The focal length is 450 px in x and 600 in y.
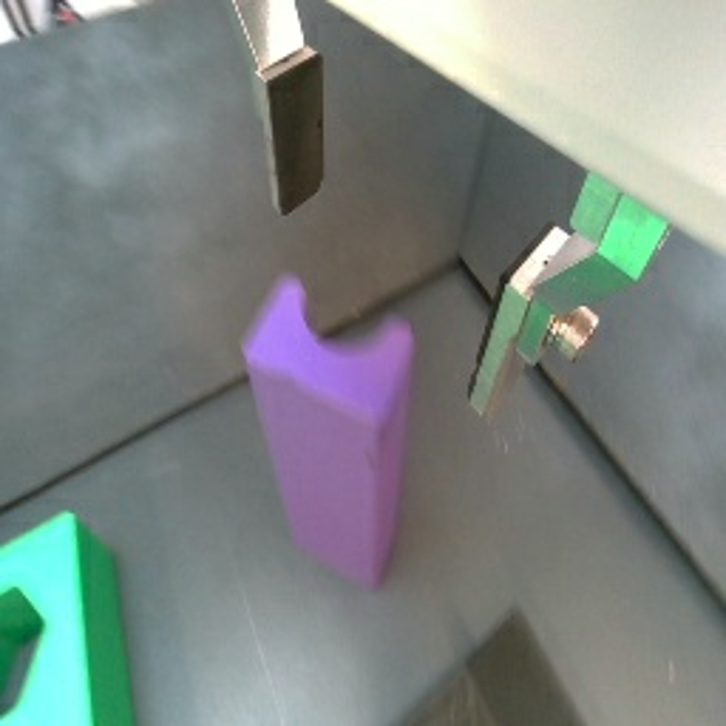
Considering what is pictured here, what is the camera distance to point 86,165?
29.5 centimetres

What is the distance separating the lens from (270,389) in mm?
178

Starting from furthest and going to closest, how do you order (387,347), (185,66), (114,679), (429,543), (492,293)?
(492,293) → (185,66) → (429,543) → (114,679) → (387,347)

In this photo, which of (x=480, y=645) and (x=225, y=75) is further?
(x=225, y=75)

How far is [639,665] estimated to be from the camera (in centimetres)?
25.1

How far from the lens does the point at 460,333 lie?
0.37 m

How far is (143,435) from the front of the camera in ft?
1.08

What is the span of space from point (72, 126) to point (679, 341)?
0.41 metres

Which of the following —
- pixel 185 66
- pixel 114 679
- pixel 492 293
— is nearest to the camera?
pixel 114 679

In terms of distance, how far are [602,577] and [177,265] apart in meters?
0.32

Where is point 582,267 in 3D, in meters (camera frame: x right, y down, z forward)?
(0.047, -0.015, 0.091)

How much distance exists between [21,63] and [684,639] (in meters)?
0.48

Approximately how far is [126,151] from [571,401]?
340 mm

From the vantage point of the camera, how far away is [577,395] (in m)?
0.32

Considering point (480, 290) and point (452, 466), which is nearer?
point (452, 466)

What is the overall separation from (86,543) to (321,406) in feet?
0.59

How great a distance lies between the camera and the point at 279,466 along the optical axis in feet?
0.73

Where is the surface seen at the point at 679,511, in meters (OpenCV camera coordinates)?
(0.202, 0.068, 0.274)

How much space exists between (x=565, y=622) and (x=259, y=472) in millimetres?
208

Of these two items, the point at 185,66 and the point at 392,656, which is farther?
the point at 185,66

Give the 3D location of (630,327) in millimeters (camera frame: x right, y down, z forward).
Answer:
(189, -20, 301)

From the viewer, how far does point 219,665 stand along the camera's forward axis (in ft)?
0.84

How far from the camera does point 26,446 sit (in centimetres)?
30.0
